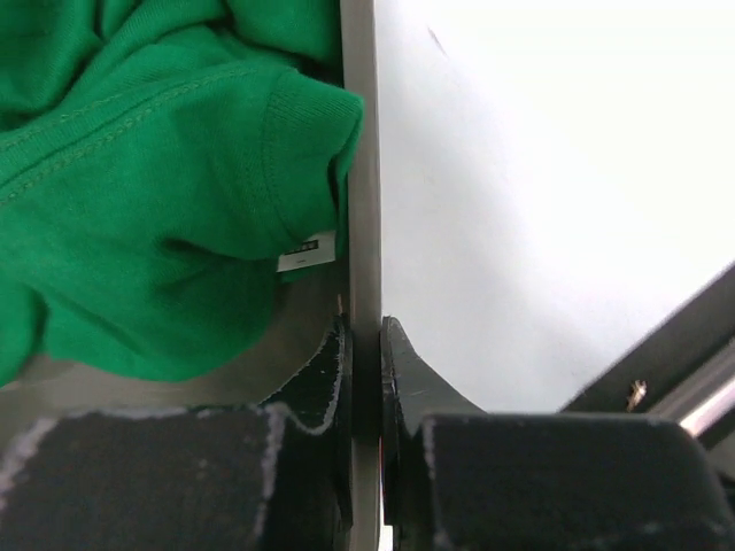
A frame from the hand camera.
Input: Please determine whether the spot at pixel (463,224) is closer to the camera than the spot at pixel (67,341).
Output: no
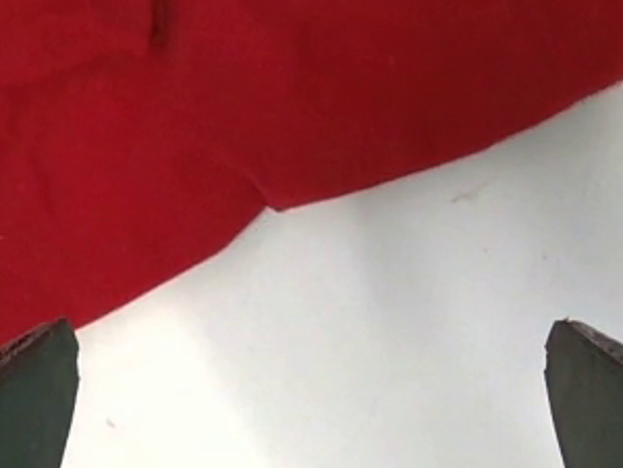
Input: Please determine whether the spot at pixel (574,231) is closer to the camera than the spot at pixel (44,258).
Output: yes
